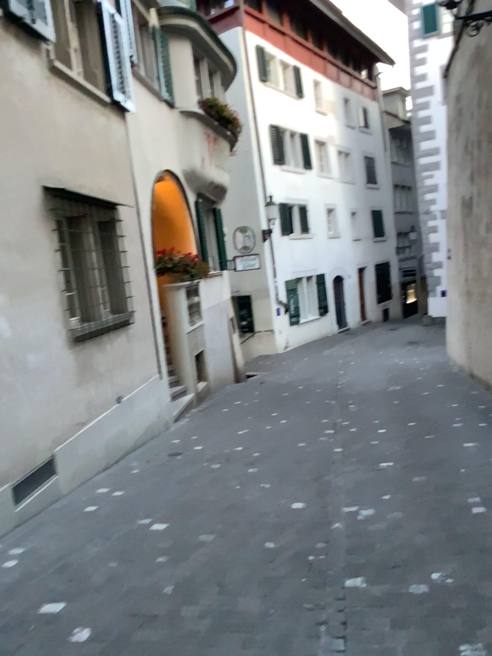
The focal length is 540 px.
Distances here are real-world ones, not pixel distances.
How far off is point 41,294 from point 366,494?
3.23 meters

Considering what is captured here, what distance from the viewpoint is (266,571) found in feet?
10.1

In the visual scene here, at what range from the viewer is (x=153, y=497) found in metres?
4.55

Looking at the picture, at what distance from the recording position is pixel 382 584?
2.82m

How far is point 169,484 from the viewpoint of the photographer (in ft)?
16.1

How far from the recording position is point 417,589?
2719 millimetres

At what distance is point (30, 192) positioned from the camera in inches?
185

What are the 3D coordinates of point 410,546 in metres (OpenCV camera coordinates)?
(0.98, 1.34, 3.23)

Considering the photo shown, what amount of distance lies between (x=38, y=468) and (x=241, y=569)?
2269 millimetres

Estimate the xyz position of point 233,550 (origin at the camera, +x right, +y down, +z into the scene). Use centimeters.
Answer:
(-7, 144, 339)

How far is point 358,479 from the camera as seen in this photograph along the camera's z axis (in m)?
4.66

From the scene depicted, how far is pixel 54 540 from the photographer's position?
3727 mm

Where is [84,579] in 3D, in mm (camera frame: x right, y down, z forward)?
(-919, 1481, 3109)

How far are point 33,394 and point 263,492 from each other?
210 cm

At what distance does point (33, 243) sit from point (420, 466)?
3.90 metres

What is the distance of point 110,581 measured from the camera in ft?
10.0
